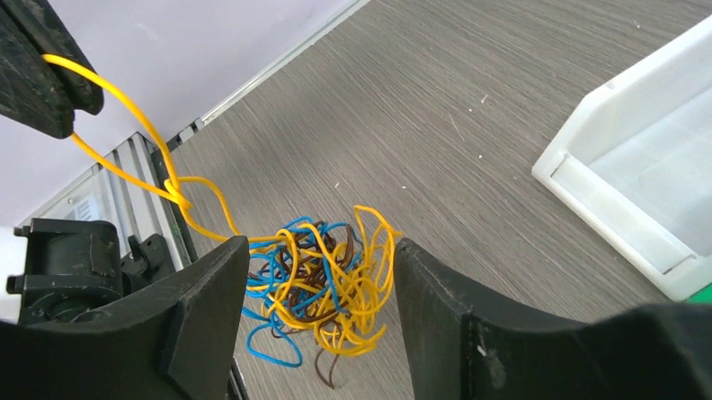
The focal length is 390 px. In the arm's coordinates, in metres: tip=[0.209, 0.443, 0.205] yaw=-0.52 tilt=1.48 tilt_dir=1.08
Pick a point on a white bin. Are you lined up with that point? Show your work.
White bin: pixel (623, 166)
Going straight down, the gripper lands at: (413, 352)
Error right in the picture ≈ 0.180 m
Error up in the picture ≈ 0.117 m
Picture right, in the arm's axes = (cos(yaw), sin(yaw)) = (cos(-0.52), sin(-0.52)) = (0.868, -0.497)
Picture up, in the arm's axes = (-sin(yaw), cos(yaw)) = (0.497, 0.868)
Move = error right × picture right + error up × picture up = 0.180 × (0.868, -0.497) + 0.117 × (0.497, 0.868) = (0.214, 0.012) m
Target = tip + move = (0.209, 0.443) + (0.214, 0.012) = (0.423, 0.455) m
Length of the move = √(0.214² + 0.012²) = 0.214 m
Lined up (within 0.02 m)? 0.214 ≥ 0.02, so no
